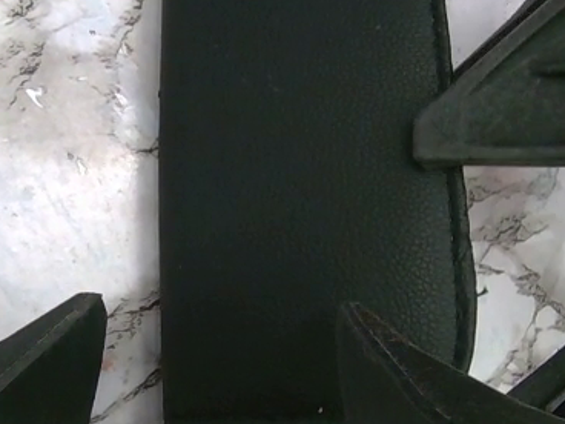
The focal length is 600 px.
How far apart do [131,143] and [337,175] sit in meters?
0.069

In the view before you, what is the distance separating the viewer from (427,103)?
17.6 cm

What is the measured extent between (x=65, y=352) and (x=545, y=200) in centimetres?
26.3

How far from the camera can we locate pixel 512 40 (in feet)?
0.537

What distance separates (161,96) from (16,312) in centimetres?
7.8

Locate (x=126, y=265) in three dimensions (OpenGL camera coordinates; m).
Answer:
(-0.049, -0.017, -0.186)

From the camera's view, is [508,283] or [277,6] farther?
[508,283]

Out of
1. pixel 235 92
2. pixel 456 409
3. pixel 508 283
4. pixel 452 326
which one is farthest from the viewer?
pixel 508 283

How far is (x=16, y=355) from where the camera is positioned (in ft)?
0.323

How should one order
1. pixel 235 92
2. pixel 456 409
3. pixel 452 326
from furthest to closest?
1. pixel 235 92
2. pixel 452 326
3. pixel 456 409

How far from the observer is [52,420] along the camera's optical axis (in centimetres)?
10.7

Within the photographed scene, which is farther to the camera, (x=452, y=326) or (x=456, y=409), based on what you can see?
(x=452, y=326)

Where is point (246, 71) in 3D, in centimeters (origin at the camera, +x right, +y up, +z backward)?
(-1.1, 4.2, -18.2)

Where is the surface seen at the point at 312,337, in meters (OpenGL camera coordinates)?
(0.008, -0.034, -0.164)

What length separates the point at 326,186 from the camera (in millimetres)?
172

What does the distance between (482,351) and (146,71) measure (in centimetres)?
18.2

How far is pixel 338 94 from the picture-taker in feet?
0.584

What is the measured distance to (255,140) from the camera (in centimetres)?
17.7

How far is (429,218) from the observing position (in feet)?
0.549

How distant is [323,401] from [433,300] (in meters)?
0.040

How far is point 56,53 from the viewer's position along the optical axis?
0.188m

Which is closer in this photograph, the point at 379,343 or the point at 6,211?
the point at 379,343
